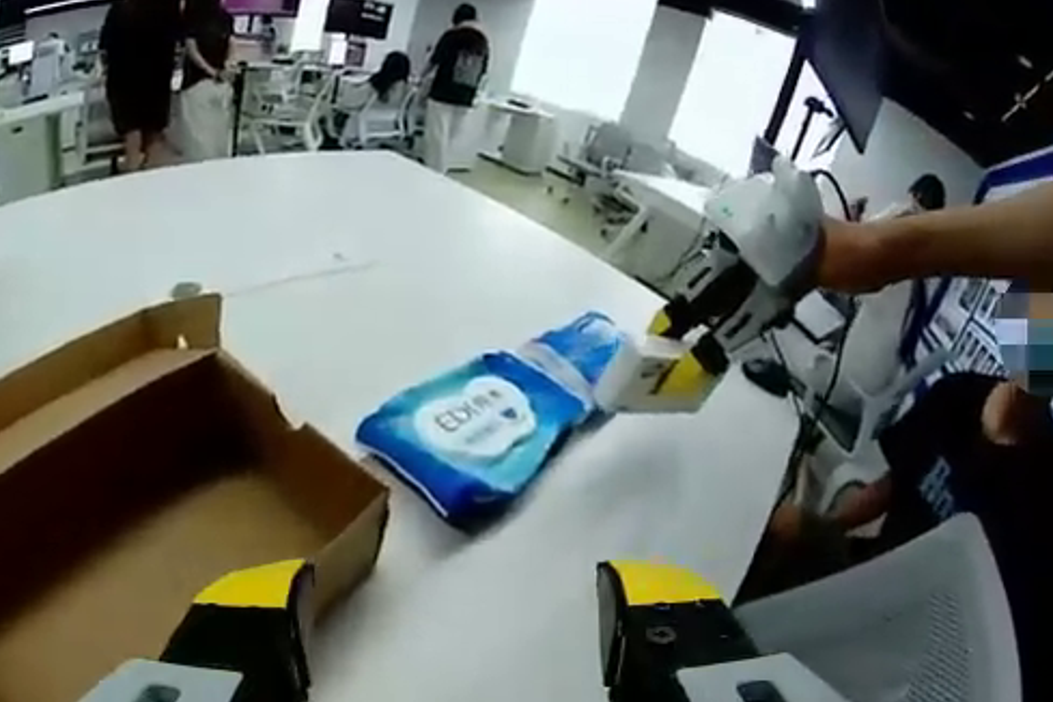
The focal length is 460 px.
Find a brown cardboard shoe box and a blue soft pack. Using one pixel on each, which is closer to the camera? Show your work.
Brown cardboard shoe box: at (169, 429), depth ≈ 25.4 cm
Blue soft pack: at (470, 436), depth ≈ 33.9 cm
Compare the depths: 25.4 < 33.9
Closer to the camera: brown cardboard shoe box
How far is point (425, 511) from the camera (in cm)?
31.7
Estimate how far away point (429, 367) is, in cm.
45.1
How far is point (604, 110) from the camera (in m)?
4.459
